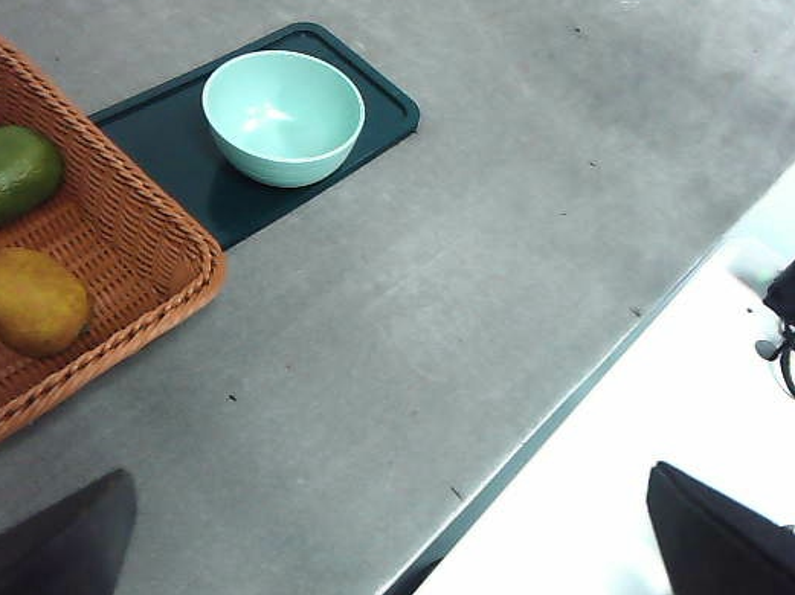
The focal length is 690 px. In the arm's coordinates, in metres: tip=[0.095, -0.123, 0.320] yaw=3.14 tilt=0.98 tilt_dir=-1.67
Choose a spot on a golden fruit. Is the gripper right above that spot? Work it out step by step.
Golden fruit: pixel (28, 299)
Going straight down, the gripper lands: below the image
Offset right in the image ≈ -0.185 m
Offset up in the image ≈ 0.196 m
Image right, in the arm's axes = (cos(yaw), sin(yaw)) = (cos(3.14), sin(3.14)) = (-1.000, 0.002)
Image up, in the arm's axes = (-sin(yaw), cos(yaw)) = (-0.002, -1.000)
Move = offset right × image right + offset up × image up = -0.185 × (-1.000, 0.002) + 0.196 × (-0.002, -1.000) = (0.185, -0.196) m
Target = tip + move = (0.095, -0.123) + (0.185, -0.196) = (0.280, -0.319) m
Distance to move = √(0.185² + (-0.196)²) = 0.270 m
Lined up (within 0.02 m)? 0.270 ≥ 0.02, so no
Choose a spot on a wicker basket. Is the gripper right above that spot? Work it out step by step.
Wicker basket: pixel (139, 279)
Going straight down, the gripper lands: below the image
Offset right in the image ≈ -0.140 m
Offset up in the image ≈ 0.248 m
Image right, in the arm's axes = (cos(yaw), sin(yaw)) = (cos(3.14), sin(3.14)) = (-1.000, 0.002)
Image up, in the arm's axes = (-sin(yaw), cos(yaw)) = (-0.002, -1.000)
Move = offset right × image right + offset up × image up = -0.140 × (-1.000, 0.002) + 0.248 × (-0.002, -1.000) = (0.140, -0.248) m
Target = tip + move = (0.095, -0.123) + (0.140, -0.248) = (0.235, -0.371) m
Distance to move = √(0.140² + (-0.248)²) = 0.285 m
Lined up (within 0.02 m)? 0.285 ≥ 0.02, so no
